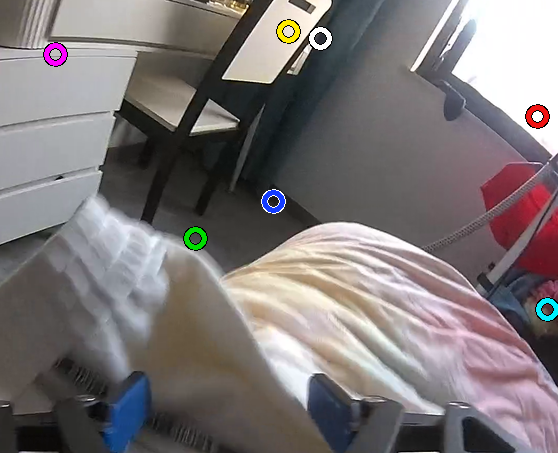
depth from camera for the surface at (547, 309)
About 1.062 m from the camera.
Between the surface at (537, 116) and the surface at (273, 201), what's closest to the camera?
the surface at (537, 116)
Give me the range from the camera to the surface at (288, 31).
I'd estimate 1.033 m.
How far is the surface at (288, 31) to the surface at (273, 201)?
Roughly 0.956 m in a straight line.
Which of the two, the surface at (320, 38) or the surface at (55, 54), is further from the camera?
The surface at (320, 38) is more distant.
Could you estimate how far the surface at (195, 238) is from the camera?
The surface at (195, 238) sits about 1.405 m away.
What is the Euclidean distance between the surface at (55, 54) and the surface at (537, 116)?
Somewhere around 1.657 m.
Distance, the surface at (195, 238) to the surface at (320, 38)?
Somewhere around 0.975 m.
